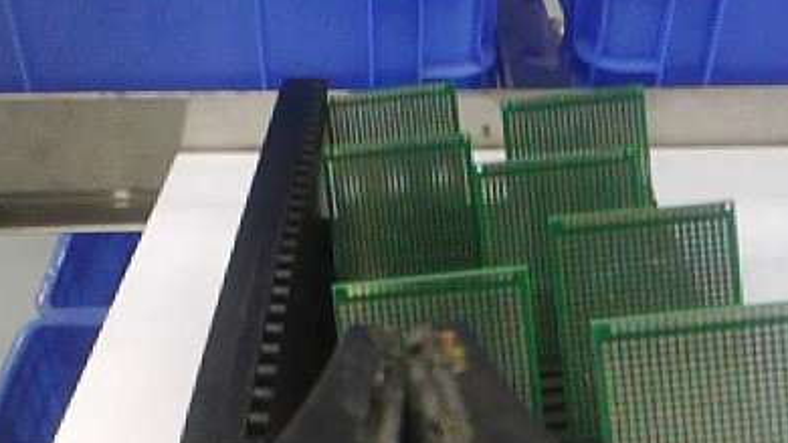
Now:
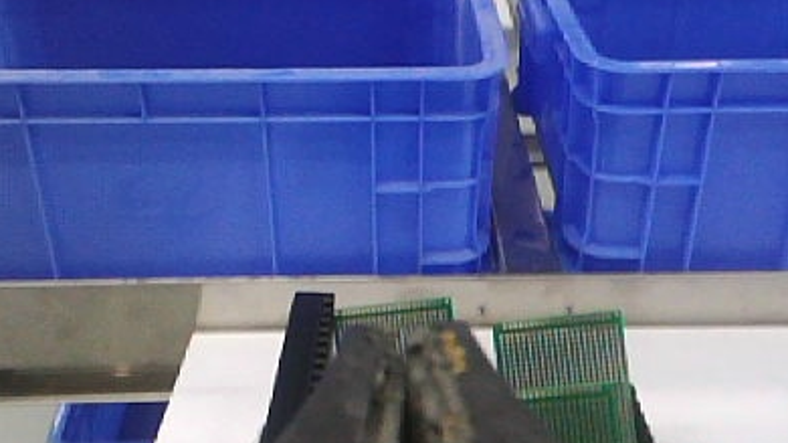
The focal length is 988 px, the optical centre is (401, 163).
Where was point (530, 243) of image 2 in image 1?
[538, 60]
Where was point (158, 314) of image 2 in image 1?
[140, 133]
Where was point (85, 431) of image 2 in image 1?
[75, 296]
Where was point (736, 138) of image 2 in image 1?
out of view
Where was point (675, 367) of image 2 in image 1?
[694, 181]
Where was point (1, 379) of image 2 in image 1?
out of view
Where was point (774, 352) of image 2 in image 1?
out of view
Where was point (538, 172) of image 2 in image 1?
out of view
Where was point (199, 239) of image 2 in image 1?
[181, 49]
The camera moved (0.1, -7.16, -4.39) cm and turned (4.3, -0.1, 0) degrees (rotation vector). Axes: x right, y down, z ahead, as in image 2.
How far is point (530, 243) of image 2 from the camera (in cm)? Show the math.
Match in image 1: (538, 60)
Lens distortion: small
With the camera's turn undone = (538, 60) rotated by (-4.3, 0.1, 0) degrees = (539, 134)
Disparity in y = 134 − 243 = -109 px
Pixels from centre = 134 − 163 = -29 px
Depth = (focal length × move down − pixels from centre × move ahead) / disparity = (988 × (-7.16) − (-29) × (-4.39)) / (-109) = (-7074.08 − 127.31) / (-109) = -7201.39 / (-109) = 66.1 cm
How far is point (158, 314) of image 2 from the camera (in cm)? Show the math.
Match in image 1: (140, 133)
Lens distortion: small
With the camera's turn undone = (140, 133) rotated by (-4.3, 0.1, 0) degrees = (142, 207)
Disparity in y = 207 − 314 = -107 px
Pixels from centre = 207 − 163 = 44 px
Depth = (focal length × move down − pixels from centre × move ahead) / disparity = (988 × (-7.16) − 44 × (-4.39)) / (-107) = (-7074.08 − (-193.16)) / (-107) = -6880.92 / (-107) = 64.3 cm
